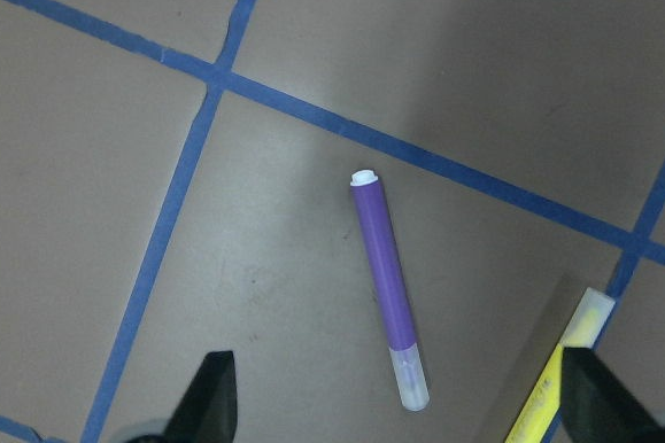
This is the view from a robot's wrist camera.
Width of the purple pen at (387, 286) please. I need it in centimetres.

1.6 centimetres

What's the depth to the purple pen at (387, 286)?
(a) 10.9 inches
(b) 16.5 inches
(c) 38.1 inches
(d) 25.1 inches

a

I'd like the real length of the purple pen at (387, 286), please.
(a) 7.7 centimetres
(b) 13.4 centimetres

b

